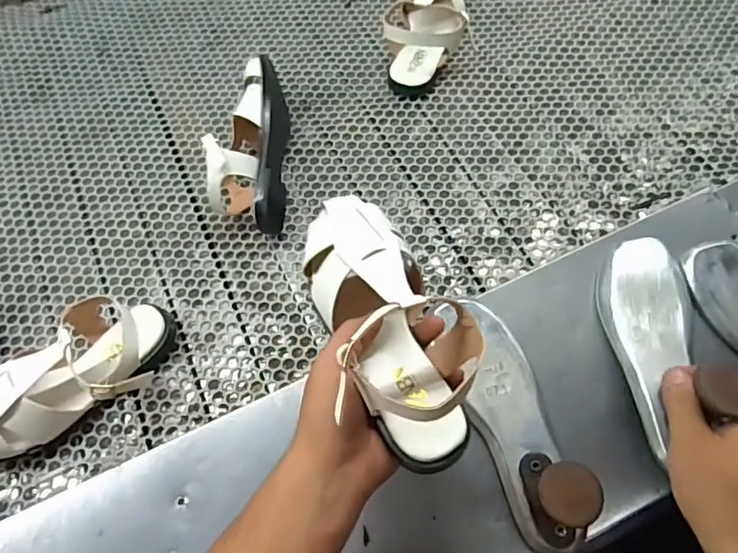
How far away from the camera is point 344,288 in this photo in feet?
1.360

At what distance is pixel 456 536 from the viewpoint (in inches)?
19.62

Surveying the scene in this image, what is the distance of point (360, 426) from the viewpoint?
0.384 meters

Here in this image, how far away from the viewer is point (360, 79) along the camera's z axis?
2.544ft

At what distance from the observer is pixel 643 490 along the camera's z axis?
48.7 centimetres

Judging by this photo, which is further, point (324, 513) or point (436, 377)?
point (436, 377)

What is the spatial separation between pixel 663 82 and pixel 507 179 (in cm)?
27.6

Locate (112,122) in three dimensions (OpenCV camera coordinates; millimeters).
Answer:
(-370, -223, 768)

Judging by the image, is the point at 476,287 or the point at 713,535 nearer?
the point at 713,535

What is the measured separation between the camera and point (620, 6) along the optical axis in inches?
31.61

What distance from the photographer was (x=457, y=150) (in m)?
0.701

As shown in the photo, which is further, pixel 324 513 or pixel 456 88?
pixel 456 88

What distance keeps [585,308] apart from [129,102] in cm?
68.6

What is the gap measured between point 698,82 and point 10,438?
0.931 metres

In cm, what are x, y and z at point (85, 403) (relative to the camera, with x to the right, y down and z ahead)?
(-30.0, 13.5, 56.3)

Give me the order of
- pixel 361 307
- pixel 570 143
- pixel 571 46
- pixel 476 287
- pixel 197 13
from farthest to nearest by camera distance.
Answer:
pixel 197 13 → pixel 571 46 → pixel 570 143 → pixel 476 287 → pixel 361 307

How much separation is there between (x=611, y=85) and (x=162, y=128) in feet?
2.062

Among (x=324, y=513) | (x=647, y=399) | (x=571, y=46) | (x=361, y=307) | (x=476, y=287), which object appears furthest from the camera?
(x=571, y=46)

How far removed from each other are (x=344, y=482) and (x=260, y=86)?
0.480 m

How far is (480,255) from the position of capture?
0.629m

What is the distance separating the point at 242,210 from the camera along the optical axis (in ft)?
2.236

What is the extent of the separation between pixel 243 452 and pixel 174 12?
0.733 metres

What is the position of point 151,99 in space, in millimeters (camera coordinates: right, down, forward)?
(-321, -260, 784)
